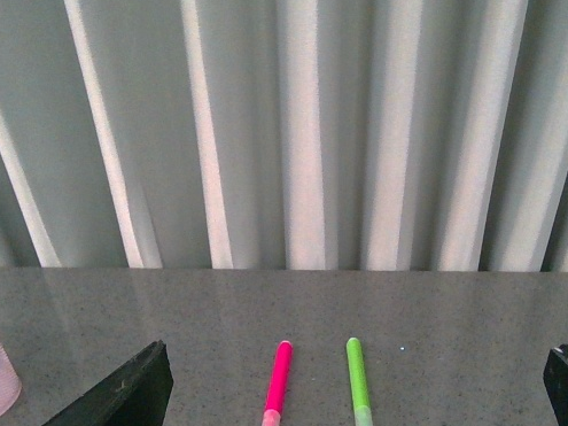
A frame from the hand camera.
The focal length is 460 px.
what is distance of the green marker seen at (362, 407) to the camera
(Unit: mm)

422 millimetres.

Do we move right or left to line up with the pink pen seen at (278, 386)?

Left.

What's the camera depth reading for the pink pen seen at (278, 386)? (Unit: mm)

444 millimetres.

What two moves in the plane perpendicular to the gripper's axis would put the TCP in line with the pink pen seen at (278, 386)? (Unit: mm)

42 millimetres to the left, 263 millimetres down.

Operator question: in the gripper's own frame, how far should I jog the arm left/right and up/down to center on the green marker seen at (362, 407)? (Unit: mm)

37 millimetres to the right, 263 millimetres down.

